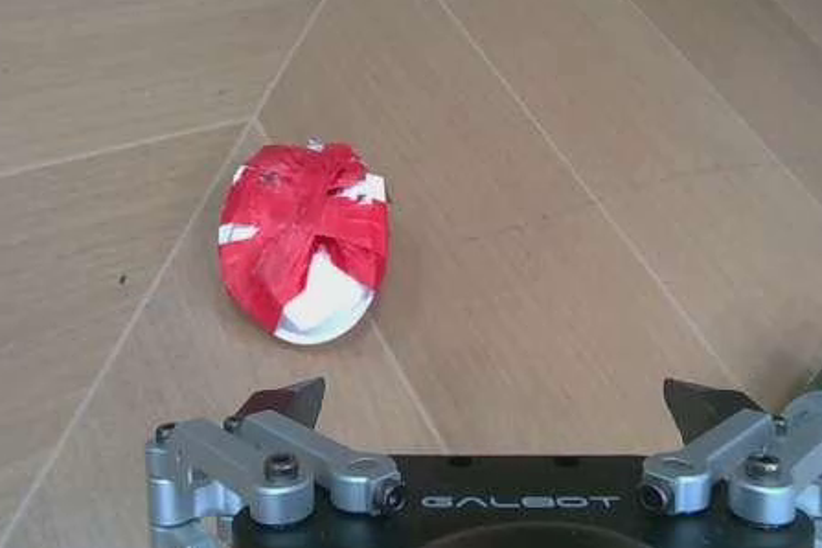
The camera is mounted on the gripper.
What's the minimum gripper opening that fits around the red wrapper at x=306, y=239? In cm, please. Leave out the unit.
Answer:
6.3
